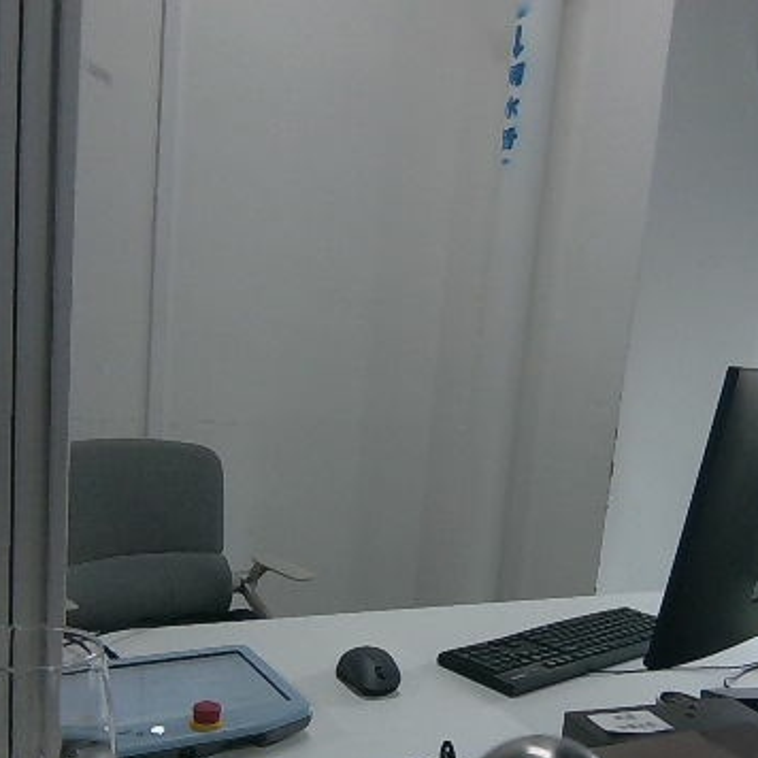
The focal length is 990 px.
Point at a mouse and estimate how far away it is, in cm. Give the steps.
Position in the image: (369, 671)
Endpoints: (337, 671), (399, 671)
Size in the image = 399 - 337 = 62 px
Real size ≈ 8.0 cm
Depth = focal length × real size / size in the image = 990 × 8.0 / 62 = 127.7 cm
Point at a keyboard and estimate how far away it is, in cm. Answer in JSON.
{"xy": [524, 661], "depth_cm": 136.9}
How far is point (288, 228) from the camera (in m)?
2.696
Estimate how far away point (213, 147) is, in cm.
254.7
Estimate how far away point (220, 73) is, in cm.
251.6
